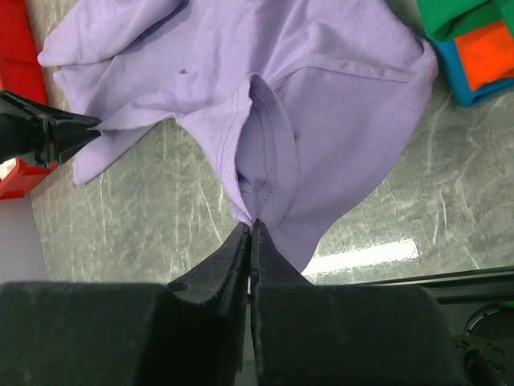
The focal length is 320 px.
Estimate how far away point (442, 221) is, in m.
0.239
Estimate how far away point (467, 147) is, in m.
0.224
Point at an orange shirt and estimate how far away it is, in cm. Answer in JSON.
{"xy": [486, 48], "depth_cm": 18.1}
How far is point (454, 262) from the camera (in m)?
0.236
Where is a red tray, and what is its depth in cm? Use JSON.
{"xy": [20, 70], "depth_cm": 59.9}
